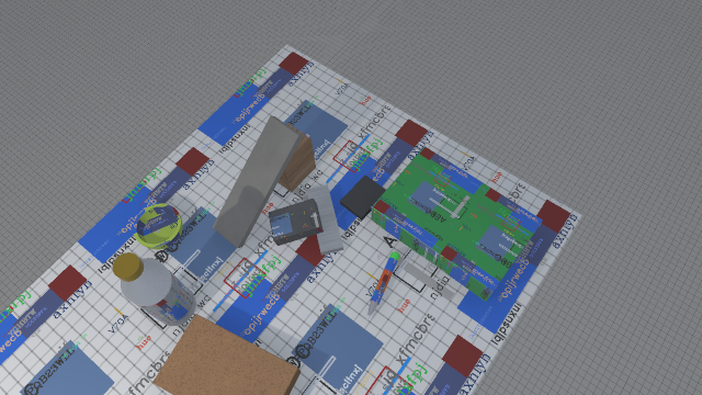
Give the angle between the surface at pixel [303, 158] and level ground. 90 deg
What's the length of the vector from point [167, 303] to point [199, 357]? 82 millimeters
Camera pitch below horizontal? 63 deg
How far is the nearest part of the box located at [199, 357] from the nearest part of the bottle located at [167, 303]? 17 millimeters
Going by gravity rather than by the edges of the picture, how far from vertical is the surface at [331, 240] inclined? 90 deg
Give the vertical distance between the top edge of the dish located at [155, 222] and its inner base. 17 millimeters
